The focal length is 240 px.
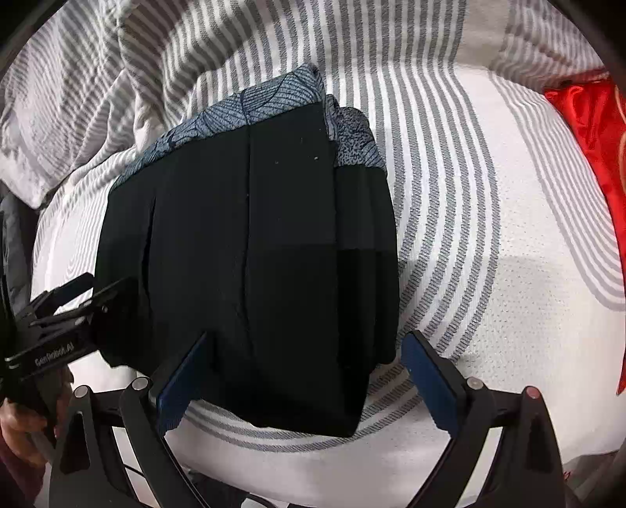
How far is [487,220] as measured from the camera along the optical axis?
0.144m

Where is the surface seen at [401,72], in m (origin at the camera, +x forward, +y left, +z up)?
(0.180, -0.097, 0.205)

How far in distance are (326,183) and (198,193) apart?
0.075 meters

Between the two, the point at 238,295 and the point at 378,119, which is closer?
the point at 238,295

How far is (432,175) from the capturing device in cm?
16.1

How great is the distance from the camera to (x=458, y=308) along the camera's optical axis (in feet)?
0.465

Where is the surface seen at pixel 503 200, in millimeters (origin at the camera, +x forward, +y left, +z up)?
(142, -155, 52)

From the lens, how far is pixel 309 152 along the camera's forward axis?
109 millimetres

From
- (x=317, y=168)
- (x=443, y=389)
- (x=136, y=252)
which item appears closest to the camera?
(x=443, y=389)

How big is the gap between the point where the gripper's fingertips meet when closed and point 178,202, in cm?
11.2

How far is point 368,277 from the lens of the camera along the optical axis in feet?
0.355

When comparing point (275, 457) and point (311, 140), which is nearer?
point (311, 140)

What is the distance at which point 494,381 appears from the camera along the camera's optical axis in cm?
12.4

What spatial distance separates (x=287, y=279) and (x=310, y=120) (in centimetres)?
8.2

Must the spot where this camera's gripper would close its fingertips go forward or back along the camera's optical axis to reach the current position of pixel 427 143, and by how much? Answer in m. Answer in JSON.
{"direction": "forward", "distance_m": 0.037}

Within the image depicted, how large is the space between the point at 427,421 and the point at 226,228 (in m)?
0.181

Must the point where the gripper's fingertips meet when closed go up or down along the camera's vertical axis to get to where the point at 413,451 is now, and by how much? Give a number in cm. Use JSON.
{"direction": "down", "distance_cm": 10.3}

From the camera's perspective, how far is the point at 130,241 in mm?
145

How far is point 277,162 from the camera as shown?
113 millimetres

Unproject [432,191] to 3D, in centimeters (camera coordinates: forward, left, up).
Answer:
(15.9, -9.2, 5.6)

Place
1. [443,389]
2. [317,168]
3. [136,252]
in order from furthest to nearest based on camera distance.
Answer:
[136,252] > [317,168] > [443,389]

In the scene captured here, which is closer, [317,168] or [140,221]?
[317,168]

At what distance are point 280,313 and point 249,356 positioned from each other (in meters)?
0.027

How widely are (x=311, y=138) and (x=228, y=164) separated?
0.049 m

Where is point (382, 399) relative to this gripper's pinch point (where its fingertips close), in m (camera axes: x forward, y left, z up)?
(0.012, -0.049, -0.054)

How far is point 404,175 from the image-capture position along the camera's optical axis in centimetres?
16.8

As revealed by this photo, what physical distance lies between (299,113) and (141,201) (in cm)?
13.0
